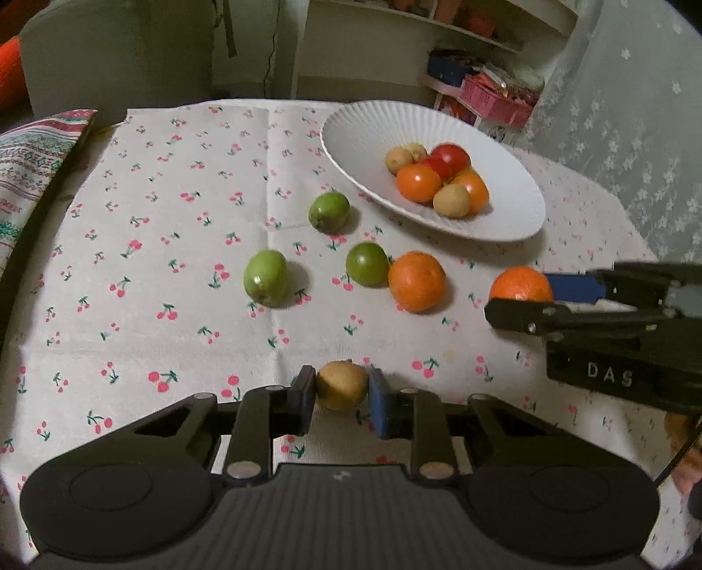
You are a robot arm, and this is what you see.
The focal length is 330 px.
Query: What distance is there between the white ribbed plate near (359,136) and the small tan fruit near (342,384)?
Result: Around 23.2 cm.
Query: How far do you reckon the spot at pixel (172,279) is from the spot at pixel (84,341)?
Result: Around 7.3 cm.
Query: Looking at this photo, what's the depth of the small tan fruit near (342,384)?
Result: Around 14.3 cm.
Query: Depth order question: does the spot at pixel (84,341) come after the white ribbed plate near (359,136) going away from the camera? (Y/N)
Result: N.
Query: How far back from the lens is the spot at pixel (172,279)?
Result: Around 19.1 cm.
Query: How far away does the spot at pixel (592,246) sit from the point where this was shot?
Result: Around 31.1 cm.
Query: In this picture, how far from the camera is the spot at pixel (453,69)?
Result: Around 98.3 cm.
